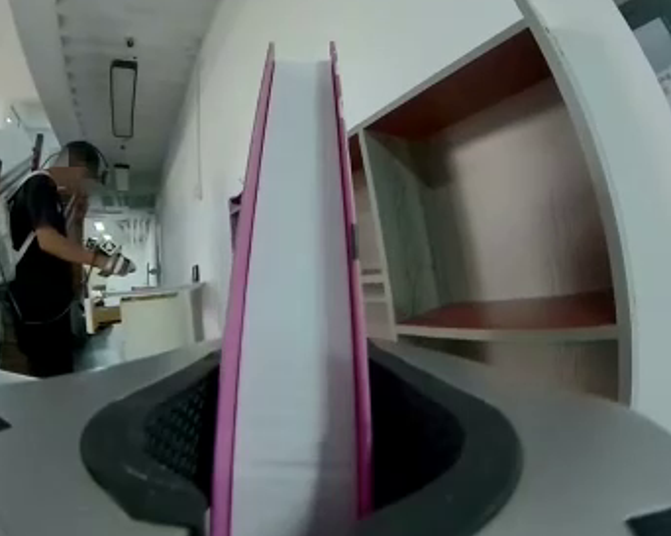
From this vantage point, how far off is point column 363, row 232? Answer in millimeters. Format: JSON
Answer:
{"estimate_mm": 608}
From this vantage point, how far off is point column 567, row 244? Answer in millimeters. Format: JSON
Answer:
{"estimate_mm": 320}
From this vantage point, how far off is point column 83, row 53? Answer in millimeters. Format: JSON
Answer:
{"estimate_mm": 1439}
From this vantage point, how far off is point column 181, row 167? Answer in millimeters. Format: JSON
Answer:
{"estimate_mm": 2321}
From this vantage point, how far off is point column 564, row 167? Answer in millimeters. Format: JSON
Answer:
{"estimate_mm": 305}
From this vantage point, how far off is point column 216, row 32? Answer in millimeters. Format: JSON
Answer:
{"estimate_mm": 1373}
